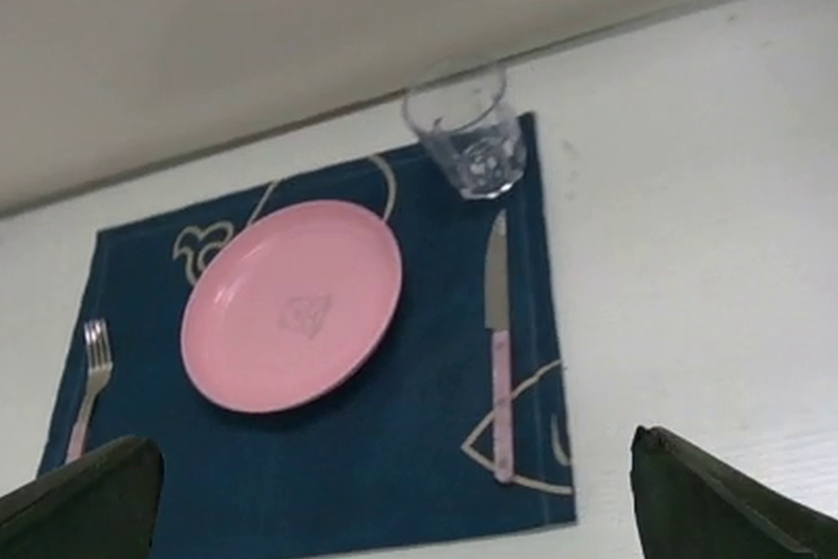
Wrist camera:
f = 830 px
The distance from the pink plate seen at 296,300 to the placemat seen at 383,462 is 17.7 centimetres.
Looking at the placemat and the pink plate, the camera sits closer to the placemat.
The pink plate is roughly 19.9 centimetres across.
